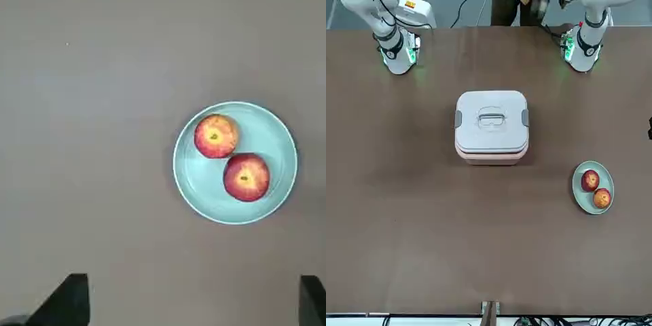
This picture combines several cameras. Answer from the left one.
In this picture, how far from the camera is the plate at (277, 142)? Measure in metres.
Depth: 0.566 metres.
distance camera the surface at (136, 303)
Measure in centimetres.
Estimated at 65.7 centimetres.
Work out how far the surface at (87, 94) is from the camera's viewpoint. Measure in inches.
24.6 inches, roughly.
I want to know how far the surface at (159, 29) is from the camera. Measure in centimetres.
It's 58.9 centimetres away.
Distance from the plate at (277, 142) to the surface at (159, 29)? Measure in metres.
0.265 metres
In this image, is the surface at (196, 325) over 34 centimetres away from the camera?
yep
